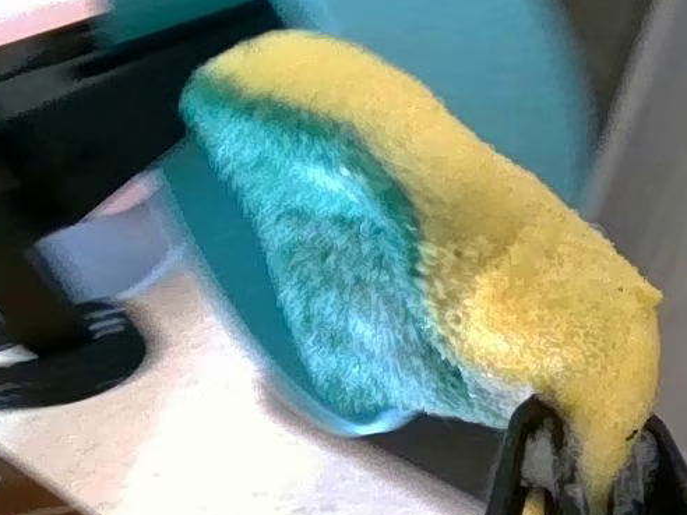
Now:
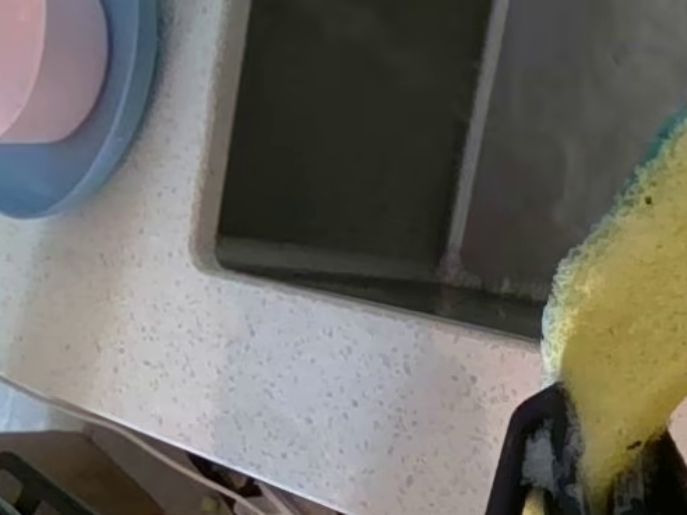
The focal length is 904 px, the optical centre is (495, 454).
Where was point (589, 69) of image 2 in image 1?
out of view
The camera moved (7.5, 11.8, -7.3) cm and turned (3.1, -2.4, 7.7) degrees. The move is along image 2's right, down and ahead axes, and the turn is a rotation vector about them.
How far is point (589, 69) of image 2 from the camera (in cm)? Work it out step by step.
Same point in image 1: out of view, so can't triangulate
Estimated depth ~ 59.0 cm
